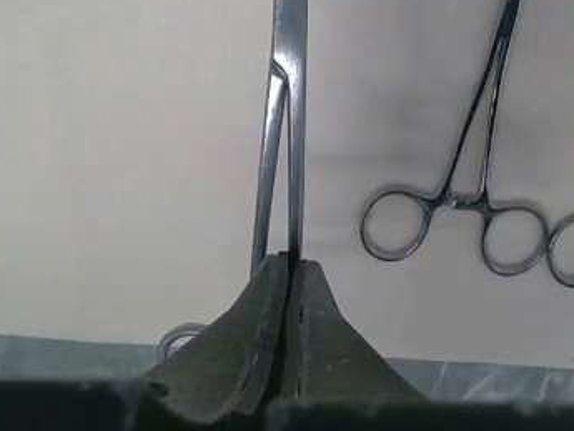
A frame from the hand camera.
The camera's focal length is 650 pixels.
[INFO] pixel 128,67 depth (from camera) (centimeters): 20.6
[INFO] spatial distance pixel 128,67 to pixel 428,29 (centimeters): 9.4
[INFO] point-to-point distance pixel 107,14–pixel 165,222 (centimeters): 7.2
